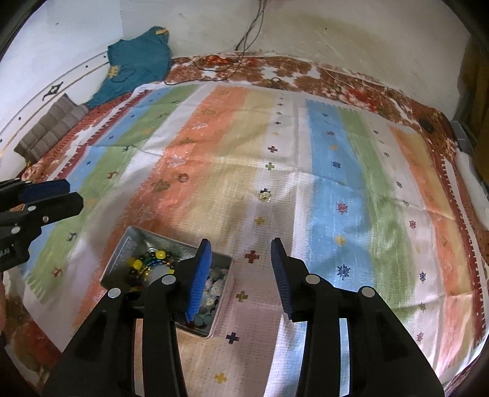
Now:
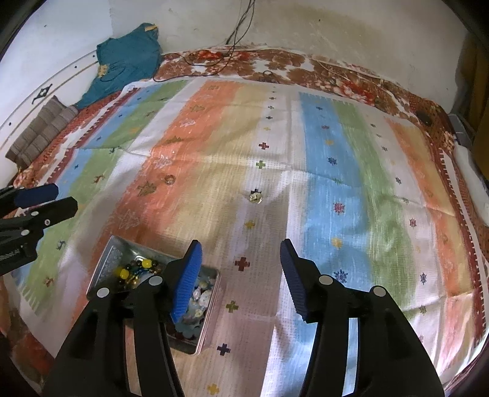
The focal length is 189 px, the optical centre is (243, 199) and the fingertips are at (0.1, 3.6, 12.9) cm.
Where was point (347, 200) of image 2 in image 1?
[349, 201]
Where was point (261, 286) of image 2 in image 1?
[269, 277]
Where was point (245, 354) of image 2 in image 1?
[253, 342]
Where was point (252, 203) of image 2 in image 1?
[261, 201]
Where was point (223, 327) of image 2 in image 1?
[233, 316]
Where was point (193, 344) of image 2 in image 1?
[204, 332]
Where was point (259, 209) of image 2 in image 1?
[268, 207]
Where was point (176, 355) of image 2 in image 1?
[185, 343]
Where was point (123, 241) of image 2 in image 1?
[140, 231]
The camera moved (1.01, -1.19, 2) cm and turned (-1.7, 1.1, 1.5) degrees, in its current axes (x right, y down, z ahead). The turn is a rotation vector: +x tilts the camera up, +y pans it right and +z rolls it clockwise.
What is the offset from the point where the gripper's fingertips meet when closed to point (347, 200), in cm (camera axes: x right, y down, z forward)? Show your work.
Match in image 1: (349, 201)
Lens distortion: too large to triangulate
Estimated depth ≈ 28.9 cm
Right of the camera ≈ 17.7 cm
Down from the camera ≈ 0.2 cm
From the fingertips = (right, down, depth) - fingertips = (17.7, 0.2, 28.9) - (0.1, 3.6, 12.9) = (17.6, -3.4, 16.0) cm
Between the fingers? no
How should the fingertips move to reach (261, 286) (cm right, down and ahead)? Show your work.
Match in image 1: (269, 277)
Lens distortion: too large to triangulate
Estimated depth ≈ 21.2 cm
Right of the camera ≈ 2.1 cm
Down from the camera ≈ 10.6 cm
From the fingertips = (right, down, depth) - fingertips = (2.1, 10.6, 21.2) - (0.1, 3.6, 12.9) = (2.0, 7.0, 8.3) cm
Between the fingers? no
